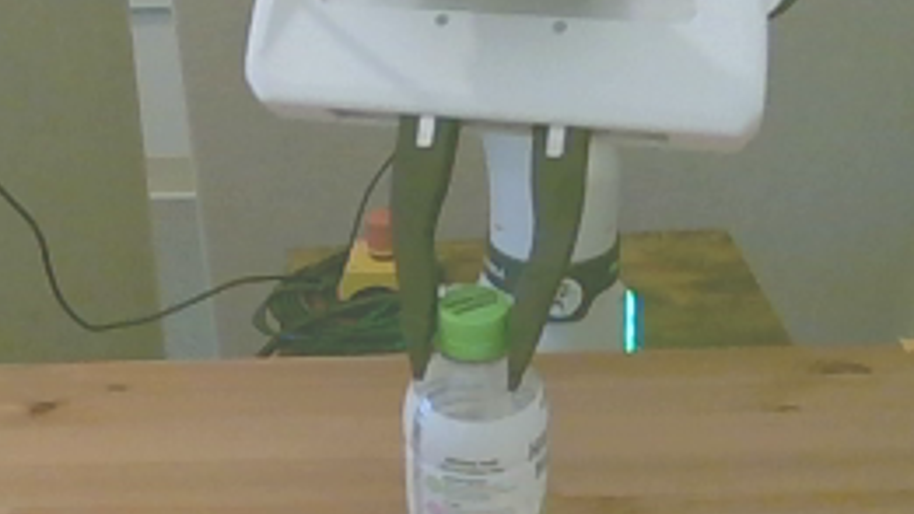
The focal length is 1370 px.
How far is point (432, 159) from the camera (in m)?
0.53
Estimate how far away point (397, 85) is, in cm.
53.2
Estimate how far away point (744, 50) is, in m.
0.50
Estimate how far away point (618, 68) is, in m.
0.51
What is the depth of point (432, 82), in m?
0.53
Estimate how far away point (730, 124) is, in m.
0.51
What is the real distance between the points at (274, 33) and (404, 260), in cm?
10.4
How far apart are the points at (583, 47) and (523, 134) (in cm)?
3.8
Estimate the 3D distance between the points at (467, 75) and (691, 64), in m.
0.08
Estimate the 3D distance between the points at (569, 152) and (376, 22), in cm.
9.1
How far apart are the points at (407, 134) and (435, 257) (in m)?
0.05
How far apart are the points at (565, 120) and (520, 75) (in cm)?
2.4
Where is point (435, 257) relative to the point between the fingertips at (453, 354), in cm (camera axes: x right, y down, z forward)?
-0.7, -3.8, -0.2
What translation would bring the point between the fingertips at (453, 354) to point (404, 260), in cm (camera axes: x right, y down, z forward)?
-2.0, -3.6, -0.6
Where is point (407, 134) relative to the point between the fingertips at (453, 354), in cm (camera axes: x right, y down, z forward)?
-1.8, -8.6, -0.6
